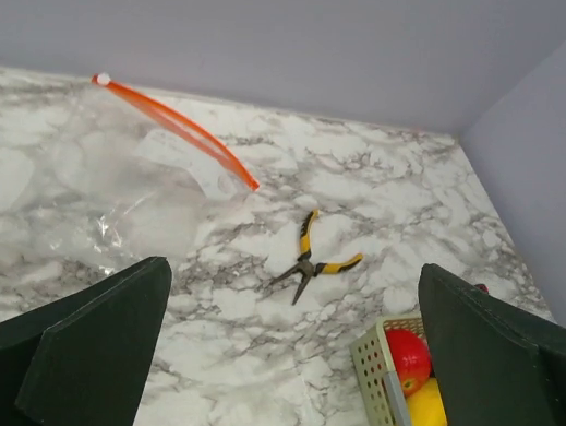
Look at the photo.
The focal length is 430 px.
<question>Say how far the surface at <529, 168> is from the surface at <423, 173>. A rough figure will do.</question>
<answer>Approx. 9 inches</answer>
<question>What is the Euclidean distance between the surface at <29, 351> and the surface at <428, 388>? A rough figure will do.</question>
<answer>Approx. 22 inches</answer>
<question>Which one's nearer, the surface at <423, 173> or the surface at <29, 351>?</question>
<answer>The surface at <29, 351></answer>
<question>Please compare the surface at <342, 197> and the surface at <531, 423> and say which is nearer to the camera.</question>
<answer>The surface at <531, 423></answer>
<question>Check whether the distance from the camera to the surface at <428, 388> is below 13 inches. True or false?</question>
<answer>False</answer>
